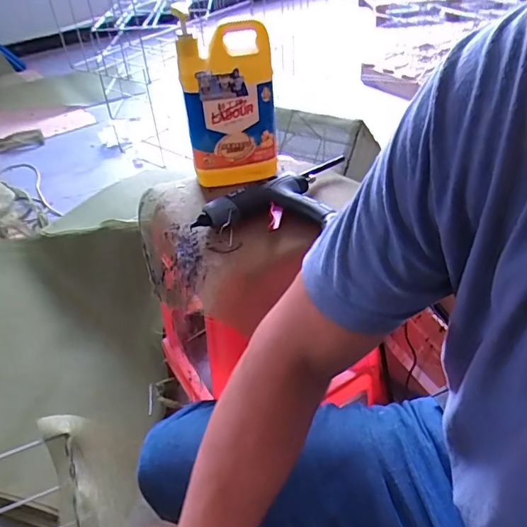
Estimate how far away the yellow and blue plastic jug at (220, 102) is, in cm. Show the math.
Edge pixels: (221, 24), (236, 184)
Actual span ≈ 25.5 cm
Span in pixels = √((236 − 221)² + (184 − 24)²) = 161 px
Focal length ≈ 480 px
Distance from the camera = focal length × actual span / span in pixels = 480 × 25.5 / 161 = 76.0 cm
